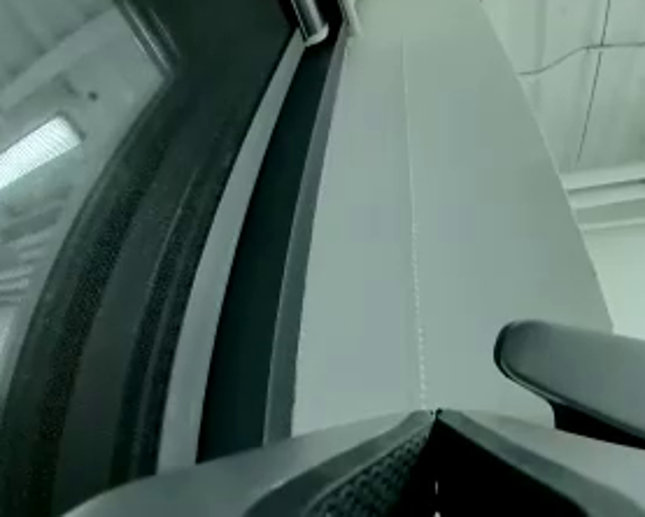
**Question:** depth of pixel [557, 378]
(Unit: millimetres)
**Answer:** approximately 91 millimetres

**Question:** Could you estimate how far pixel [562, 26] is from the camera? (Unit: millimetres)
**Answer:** approximately 1063 millimetres

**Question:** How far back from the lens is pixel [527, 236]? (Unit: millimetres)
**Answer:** approximately 248 millimetres

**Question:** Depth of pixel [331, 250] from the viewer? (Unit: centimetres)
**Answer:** approximately 31.8 centimetres

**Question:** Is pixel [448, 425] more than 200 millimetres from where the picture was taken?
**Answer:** no

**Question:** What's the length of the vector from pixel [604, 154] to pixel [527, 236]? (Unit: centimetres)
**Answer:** approximately 203.9 centimetres

